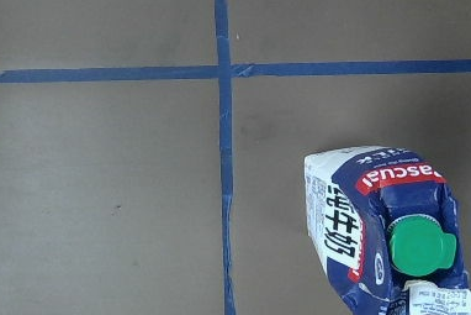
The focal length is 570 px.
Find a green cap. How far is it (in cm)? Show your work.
Location: (422, 250)
Edge pixels: (390, 245), (455, 245)
Size in pixels = 455 - 390 = 65 px
Physical size ≈ 3.4 cm
Distance from the camera = focal length × physical size / size in pixels = 570 × 3.4 / 65 = 29.8 cm
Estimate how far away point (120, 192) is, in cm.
48.3
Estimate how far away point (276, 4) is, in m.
0.449
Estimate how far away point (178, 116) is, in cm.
46.9
